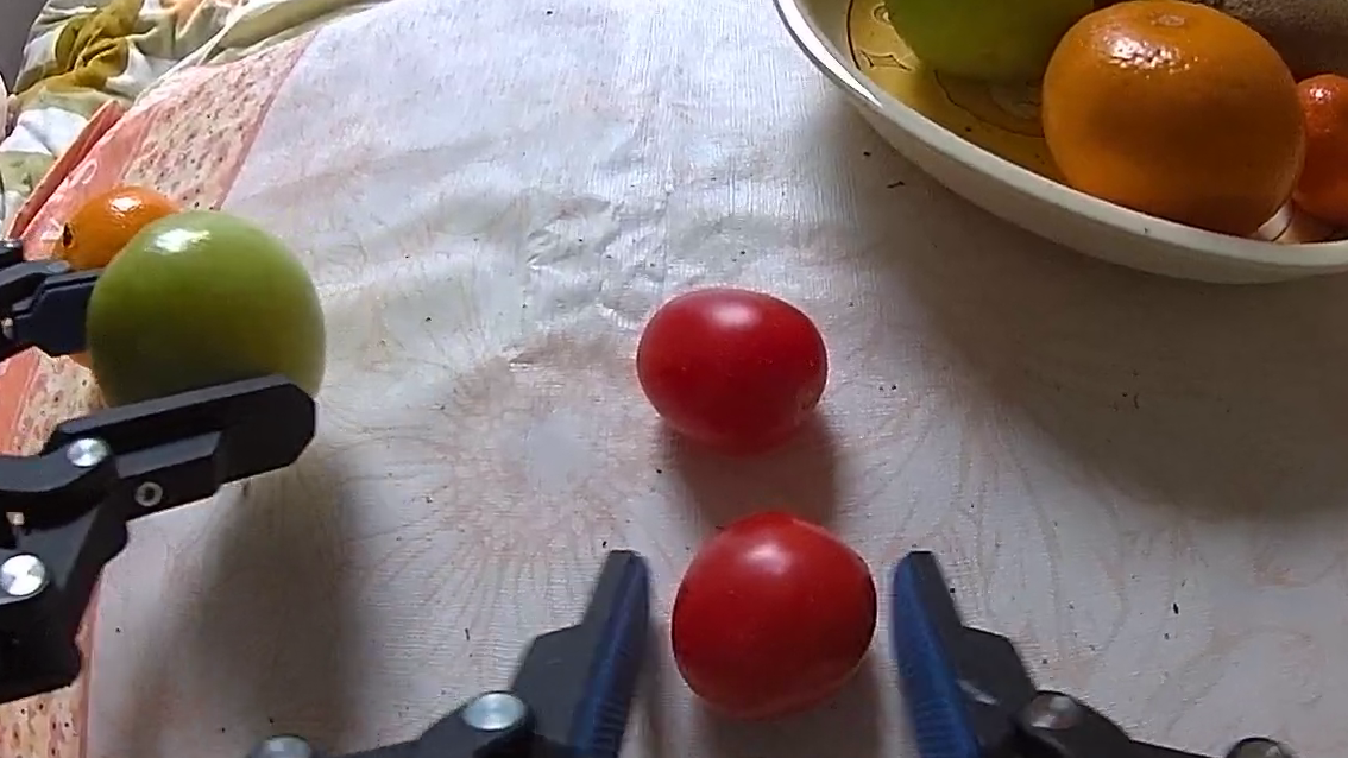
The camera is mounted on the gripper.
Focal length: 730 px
Prompt: Hey, how wide's the small red tomato? A rough figure will do.
Response: Approx. 30 mm

Prompt: i need the depth for the cream oval bowl
A rough figure will do.
Response: Approx. 117 mm

